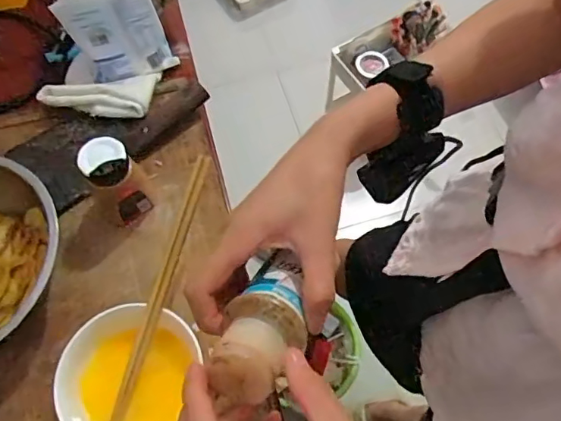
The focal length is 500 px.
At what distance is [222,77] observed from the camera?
5.814ft

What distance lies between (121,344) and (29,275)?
0.13m

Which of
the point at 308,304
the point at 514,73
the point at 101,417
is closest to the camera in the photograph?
the point at 308,304

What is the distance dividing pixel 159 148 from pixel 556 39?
43.9 cm

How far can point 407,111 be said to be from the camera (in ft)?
1.11

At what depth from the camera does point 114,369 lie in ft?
1.61

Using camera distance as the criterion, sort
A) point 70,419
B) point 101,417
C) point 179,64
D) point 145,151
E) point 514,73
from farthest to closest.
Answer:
point 179,64 → point 145,151 → point 101,417 → point 70,419 → point 514,73

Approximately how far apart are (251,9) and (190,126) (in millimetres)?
1314

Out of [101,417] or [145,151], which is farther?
[145,151]

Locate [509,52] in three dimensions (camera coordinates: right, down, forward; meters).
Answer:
(0.162, -0.112, 0.352)

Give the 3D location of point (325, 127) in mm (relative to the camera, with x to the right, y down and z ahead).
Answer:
(29, -54, 325)

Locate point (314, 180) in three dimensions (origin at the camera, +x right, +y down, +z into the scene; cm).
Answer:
(2.0, -1.8, 30.3)

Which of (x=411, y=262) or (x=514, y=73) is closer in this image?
(x=514, y=73)

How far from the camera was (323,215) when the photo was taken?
0.977 feet

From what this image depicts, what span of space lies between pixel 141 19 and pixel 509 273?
528 mm

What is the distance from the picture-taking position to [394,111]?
12.96 inches

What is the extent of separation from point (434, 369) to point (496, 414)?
69 millimetres

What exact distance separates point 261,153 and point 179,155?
1.39 meters

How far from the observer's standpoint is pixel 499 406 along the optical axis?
37.0 cm

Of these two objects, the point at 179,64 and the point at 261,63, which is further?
the point at 261,63

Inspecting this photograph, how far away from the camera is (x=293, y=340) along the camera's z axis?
28.0 cm

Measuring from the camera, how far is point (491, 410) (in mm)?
375

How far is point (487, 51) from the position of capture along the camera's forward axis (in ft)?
1.13
